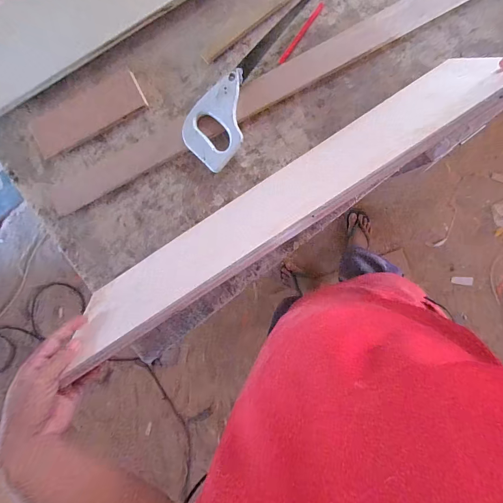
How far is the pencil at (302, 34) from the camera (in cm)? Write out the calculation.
Opposite edges: (323, 3), (279, 64)
Physical size across the line of sight ≈ 13.7 cm
Apparent size = √((323 − 279)² + (64 − 3)²) = 75 px
Focal length ≈ 310 px
Depth = focal length × physical size ÷ apparent size = 310 × 13.7 ÷ 75 = 56.6 cm
